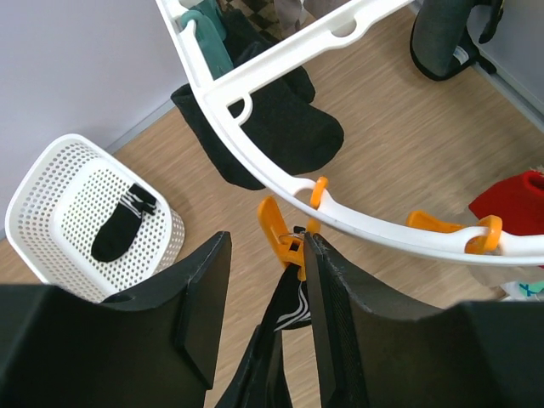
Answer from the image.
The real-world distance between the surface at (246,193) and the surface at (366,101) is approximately 26 cm.
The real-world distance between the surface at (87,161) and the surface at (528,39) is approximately 79 cm.
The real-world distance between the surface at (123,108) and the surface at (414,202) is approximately 57 cm.
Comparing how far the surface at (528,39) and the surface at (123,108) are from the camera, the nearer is the surface at (528,39).
